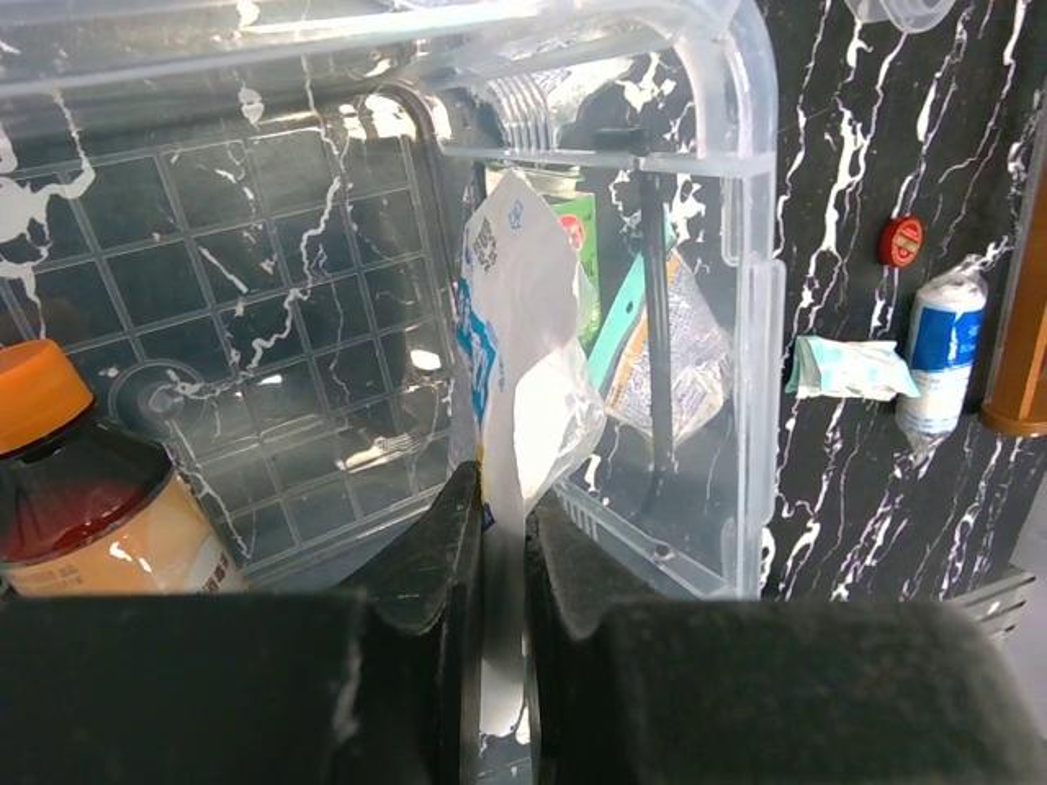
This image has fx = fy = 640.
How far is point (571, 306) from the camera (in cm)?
11.0
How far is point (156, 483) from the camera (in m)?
0.16
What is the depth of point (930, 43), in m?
0.30
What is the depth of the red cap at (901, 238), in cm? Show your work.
Physical span ≈ 2.7 cm
Edge pixels: (894, 267), (907, 215)
Apparent span = √((907 - 894)² + (267 - 215)²) = 54 px
Depth = focal length × physical span / apparent span = 640 × 2.7 / 54 = 32.0 cm
